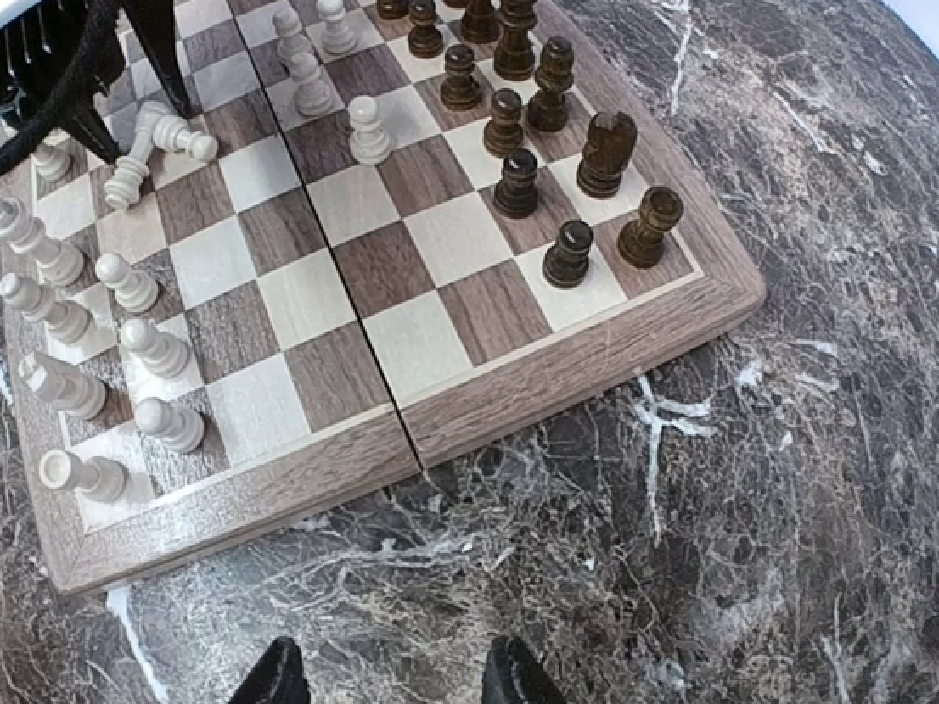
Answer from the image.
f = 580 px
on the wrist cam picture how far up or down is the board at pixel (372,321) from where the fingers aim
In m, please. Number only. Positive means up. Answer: +0.018
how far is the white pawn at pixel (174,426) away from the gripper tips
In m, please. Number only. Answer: 0.114
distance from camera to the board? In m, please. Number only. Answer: 0.196
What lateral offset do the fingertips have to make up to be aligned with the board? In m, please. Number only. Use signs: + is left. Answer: +0.008
